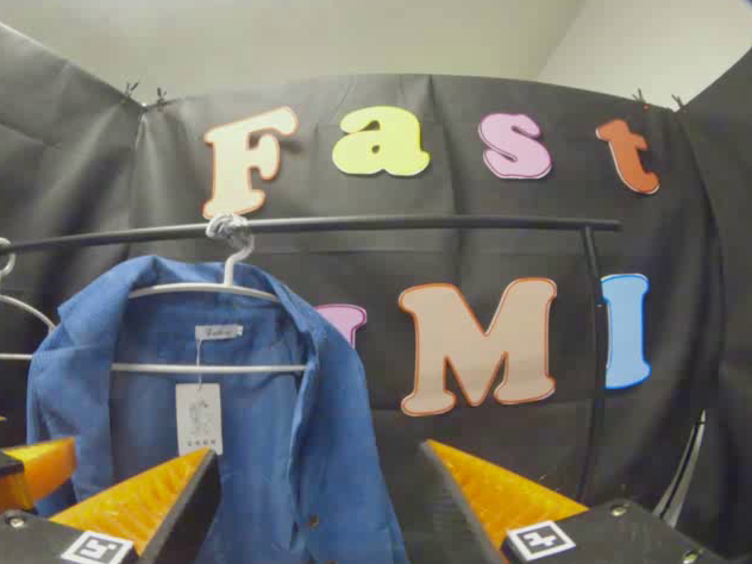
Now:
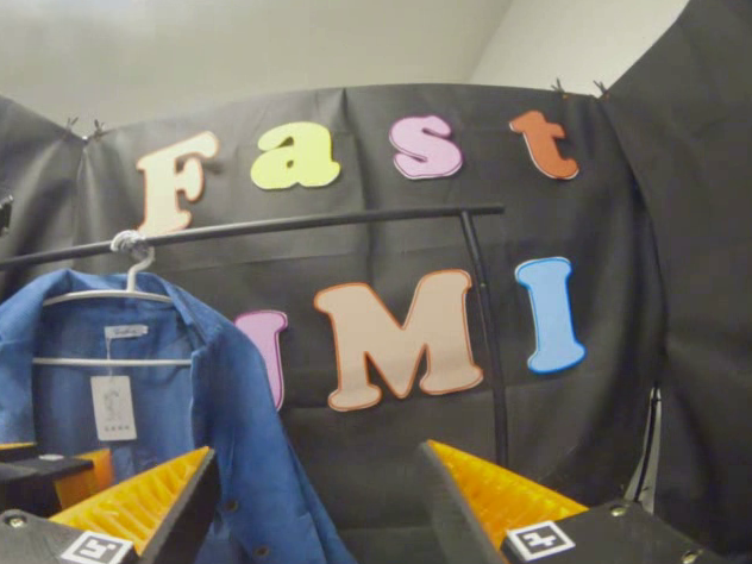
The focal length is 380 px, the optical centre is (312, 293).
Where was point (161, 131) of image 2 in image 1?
[232, 104]
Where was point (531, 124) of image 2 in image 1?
[616, 133]
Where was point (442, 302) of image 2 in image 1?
[526, 311]
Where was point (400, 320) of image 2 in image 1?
[484, 326]
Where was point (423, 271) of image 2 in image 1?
[510, 277]
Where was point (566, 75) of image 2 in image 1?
[647, 86]
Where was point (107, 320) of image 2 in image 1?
[198, 318]
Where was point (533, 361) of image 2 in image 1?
[604, 376]
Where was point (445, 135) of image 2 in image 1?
[534, 135]
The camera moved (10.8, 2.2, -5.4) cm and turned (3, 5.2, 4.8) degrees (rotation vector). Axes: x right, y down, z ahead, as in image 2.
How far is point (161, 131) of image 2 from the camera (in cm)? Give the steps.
In image 1: (232, 104)
Lens distortion: too large to triangulate
Depth by eye ≈ 110.2 cm
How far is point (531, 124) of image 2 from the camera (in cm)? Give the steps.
In image 1: (616, 133)
Lens distortion: too large to triangulate
Depth by eye ≈ 94.6 cm
